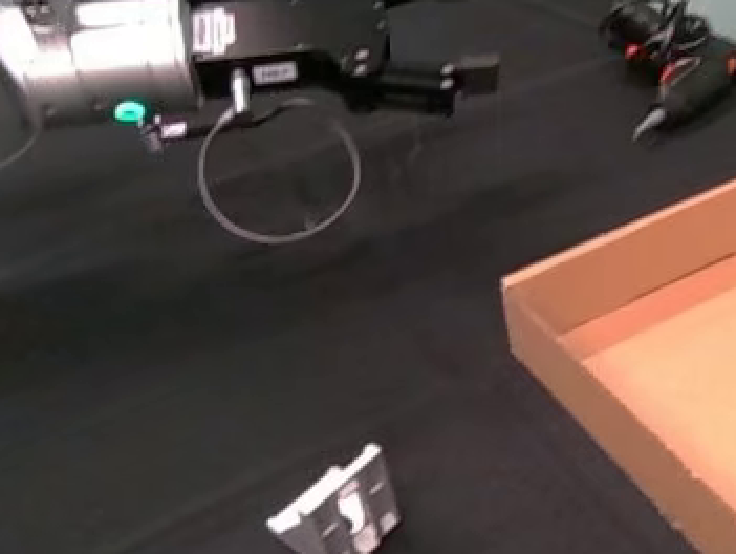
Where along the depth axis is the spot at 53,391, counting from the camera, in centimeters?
41.7
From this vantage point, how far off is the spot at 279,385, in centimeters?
38.7
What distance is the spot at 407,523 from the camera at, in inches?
12.0
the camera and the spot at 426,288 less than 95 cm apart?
yes
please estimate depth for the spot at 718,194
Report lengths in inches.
14.8
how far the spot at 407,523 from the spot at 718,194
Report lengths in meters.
0.212
